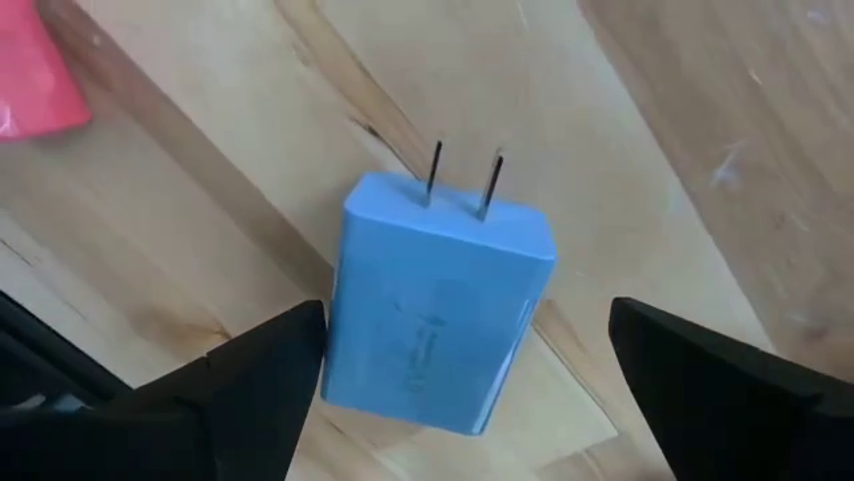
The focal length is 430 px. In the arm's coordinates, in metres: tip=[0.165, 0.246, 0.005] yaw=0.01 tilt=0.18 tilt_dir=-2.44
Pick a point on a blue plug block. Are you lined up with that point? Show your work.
Blue plug block: pixel (434, 321)
Where the gripper would land: (477, 313)
Offset right in the picture ≈ -0.009 m
Offset up in the picture ≈ 0.007 m
Picture right, in the arm's axes = (cos(yaw), sin(yaw)) = (cos(0.01), sin(0.01)) = (1.000, 0.010)
Picture up, in the arm's axes = (-sin(yaw), cos(yaw)) = (-0.010, 1.000)
Move = offset right · picture right + offset up · picture up = -0.009 · (1.000, 0.010) + 0.007 · (-0.010, 1.000) = (-0.009, 0.007) m
New position = tip + move = (0.165, 0.246) + (-0.009, 0.007) = (0.156, 0.253) m
Distance to move = √((-0.009)² + 0.007²) = 0.011 m
Lined up (within 0.02 m)? 0.011 < 0.02, so yes
